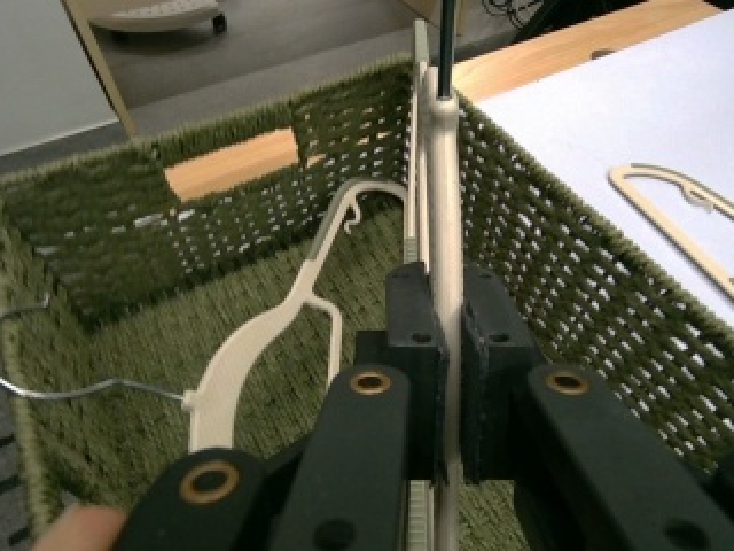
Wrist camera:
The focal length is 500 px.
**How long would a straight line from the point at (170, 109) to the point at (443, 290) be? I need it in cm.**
161.8

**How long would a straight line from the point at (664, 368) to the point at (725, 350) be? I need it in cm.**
3.8

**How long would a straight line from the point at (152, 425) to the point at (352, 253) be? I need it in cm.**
17.1

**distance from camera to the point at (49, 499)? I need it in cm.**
16.4

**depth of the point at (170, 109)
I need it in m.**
1.507

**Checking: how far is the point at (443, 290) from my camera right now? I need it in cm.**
9.0

